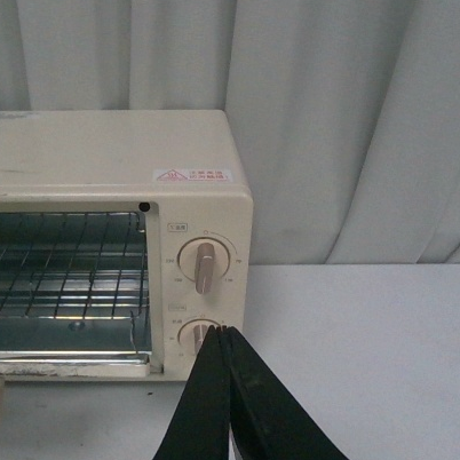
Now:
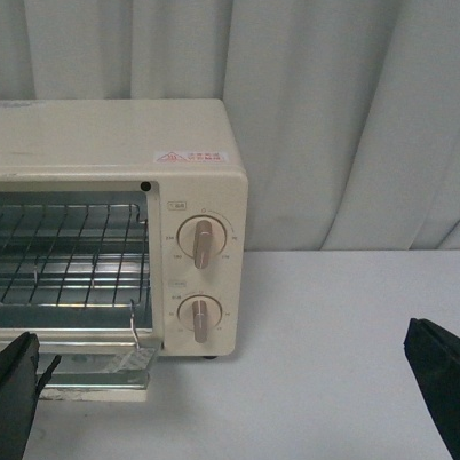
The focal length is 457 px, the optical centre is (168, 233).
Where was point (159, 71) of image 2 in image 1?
[159, 81]
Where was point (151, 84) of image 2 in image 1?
[151, 93]
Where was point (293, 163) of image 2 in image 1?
[298, 175]
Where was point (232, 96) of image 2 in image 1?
[235, 106]
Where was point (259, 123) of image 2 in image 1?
[262, 134]
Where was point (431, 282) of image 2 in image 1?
[440, 298]
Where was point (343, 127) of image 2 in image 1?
[350, 139]
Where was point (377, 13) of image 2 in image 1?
[386, 21]
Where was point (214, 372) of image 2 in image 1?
hidden
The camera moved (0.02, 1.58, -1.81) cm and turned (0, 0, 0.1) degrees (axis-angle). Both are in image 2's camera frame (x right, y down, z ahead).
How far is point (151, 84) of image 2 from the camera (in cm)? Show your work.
Same point in image 1: (151, 93)
Lens distortion: small
Corrected for the turn = (151, 93) rotated by (0, 0, -0.1) degrees = (151, 93)
Disparity in y = 93 - 84 = 9 px, too small to triangulate
Estimated depth ≈ 48.2 cm
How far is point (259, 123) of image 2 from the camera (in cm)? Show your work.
Same point in image 1: (262, 134)
Lens distortion: small
Corrected for the turn = (262, 134) rotated by (0, 0, -0.1) degrees = (262, 134)
Disparity in y = 134 - 123 = 11 px
Pixels from centre = 134 - 233 = -99 px
Depth = (focal length · move down - pixels from centre · move ahead) / disparity = (457 · 1.58 - (-99) · (-1.81)) / 11 = (722.06 - 179.19) / 11 = 542.87 / 11 = 49.4 cm
